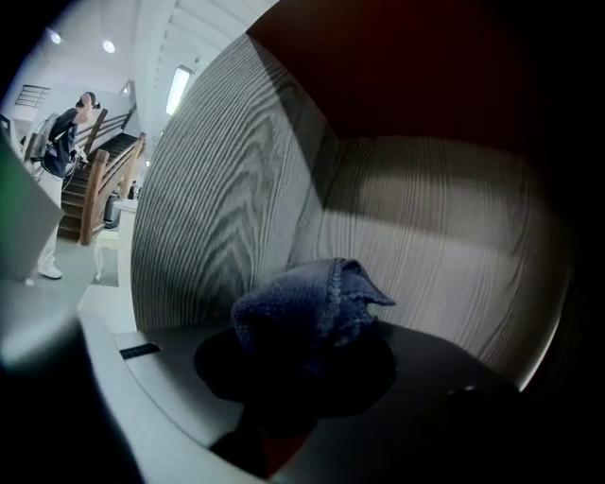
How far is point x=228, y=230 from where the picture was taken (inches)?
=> 2.9 in
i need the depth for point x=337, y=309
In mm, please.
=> 65 mm
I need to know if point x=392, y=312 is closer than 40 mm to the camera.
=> No
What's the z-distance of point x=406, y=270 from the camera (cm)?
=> 9.5 cm
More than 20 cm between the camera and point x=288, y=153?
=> No
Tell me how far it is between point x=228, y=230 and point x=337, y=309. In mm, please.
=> 70 mm
